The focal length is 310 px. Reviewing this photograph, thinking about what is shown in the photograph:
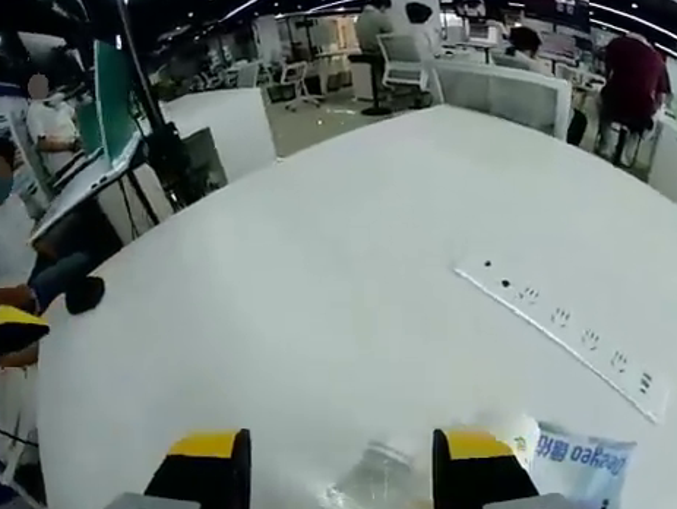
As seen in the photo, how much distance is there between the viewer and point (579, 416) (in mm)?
203

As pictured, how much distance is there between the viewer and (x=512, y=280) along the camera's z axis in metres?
0.380

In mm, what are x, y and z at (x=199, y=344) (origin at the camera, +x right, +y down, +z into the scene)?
(-187, 117, 372)

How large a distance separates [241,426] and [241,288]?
233 mm

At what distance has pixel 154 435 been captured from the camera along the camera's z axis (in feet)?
0.846

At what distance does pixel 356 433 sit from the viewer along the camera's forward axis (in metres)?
0.247

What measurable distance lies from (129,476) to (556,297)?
22.42 inches

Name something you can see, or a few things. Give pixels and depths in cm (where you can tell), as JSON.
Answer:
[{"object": "white power strip", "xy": [563, 340], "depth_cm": 28.2}, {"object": "white worktop", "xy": [323, 275], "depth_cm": 45.4}, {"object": "blue-printed wipes pack", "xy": [581, 460]}]

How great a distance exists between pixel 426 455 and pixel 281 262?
0.365 m

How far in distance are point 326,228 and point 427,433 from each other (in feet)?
1.307

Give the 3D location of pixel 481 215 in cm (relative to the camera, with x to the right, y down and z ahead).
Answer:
(26.0, -7.6, 52.0)

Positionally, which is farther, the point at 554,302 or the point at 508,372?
the point at 554,302

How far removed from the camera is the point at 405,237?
19.73 inches

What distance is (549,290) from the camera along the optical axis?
13.88 inches

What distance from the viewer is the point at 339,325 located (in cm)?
36.6

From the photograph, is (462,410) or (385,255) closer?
(462,410)

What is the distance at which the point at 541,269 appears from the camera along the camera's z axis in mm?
388
